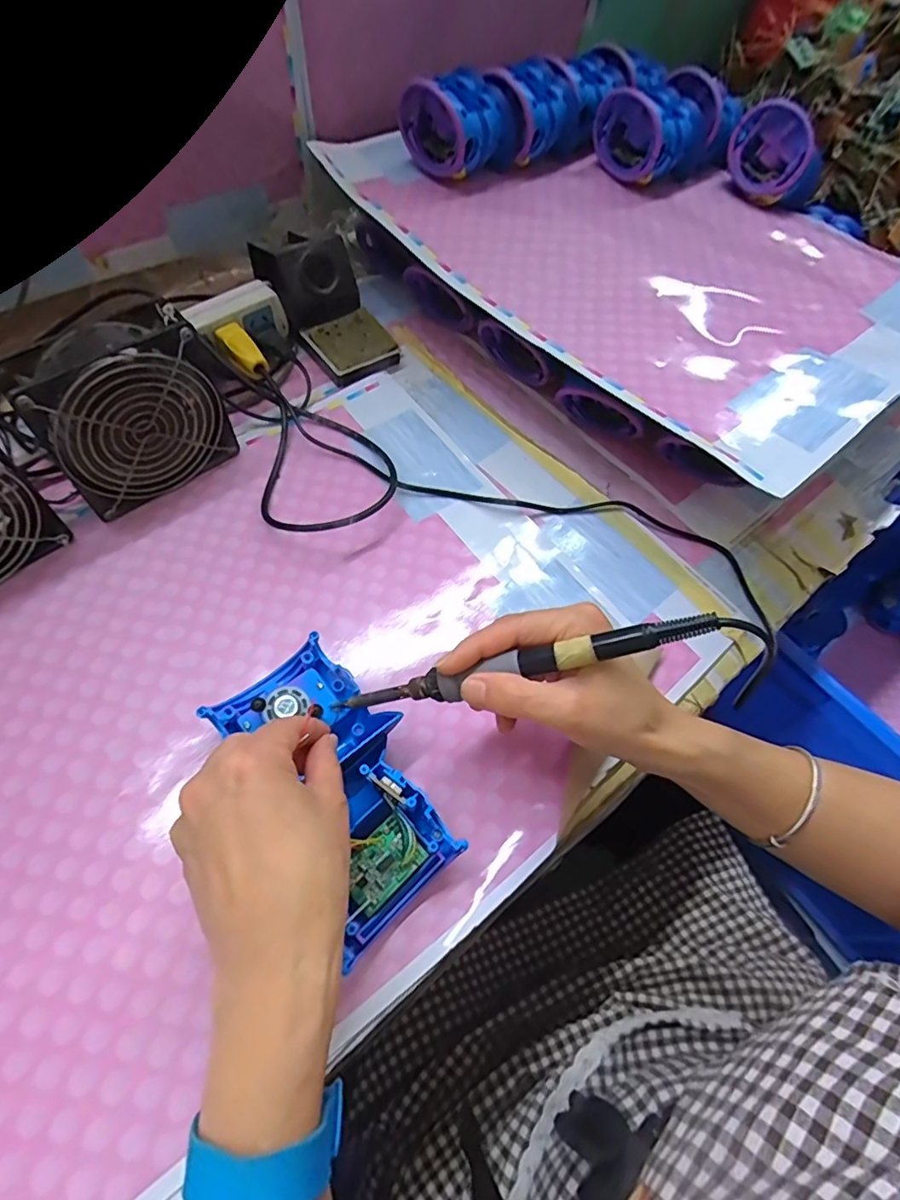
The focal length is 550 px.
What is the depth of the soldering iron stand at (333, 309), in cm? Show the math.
Opposite edges: (289, 232), (365, 377)
True size ≈ 15.1 cm
Size in the image = √((365 - 289)² + (377 - 232)²) = 164 px
Distance = focal length · true size / size in the image = 550 · 15.1 / 164 = 50.6 cm
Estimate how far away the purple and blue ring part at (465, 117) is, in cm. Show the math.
Opposite edges: (399, 124), (518, 124)
True size ≈ 11.4 cm
Size in the image = 518 - 399 = 119 px
Distance = focal length · true size / size in the image = 550 · 11.4 / 119 = 52.7 cm
